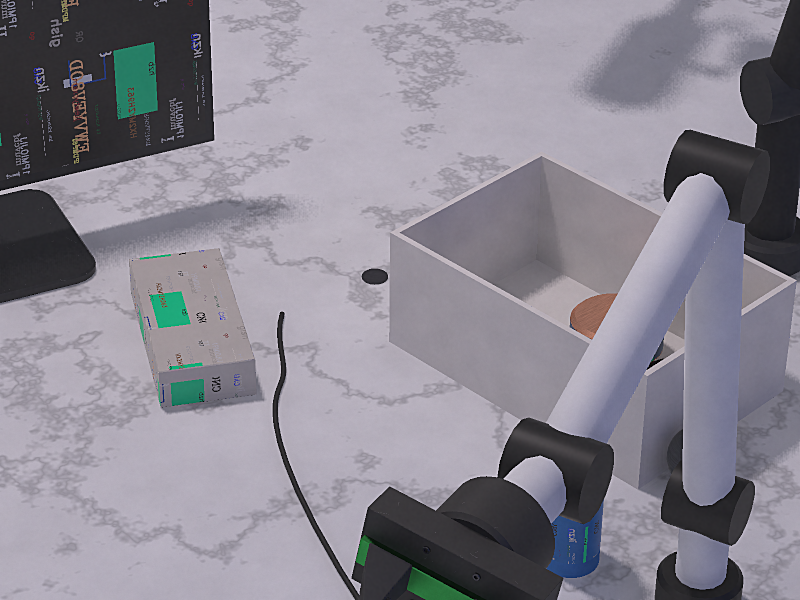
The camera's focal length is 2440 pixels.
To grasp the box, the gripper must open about 0.09 m.
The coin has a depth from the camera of 2.33 m.
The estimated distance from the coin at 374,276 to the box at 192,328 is 0.22 m.
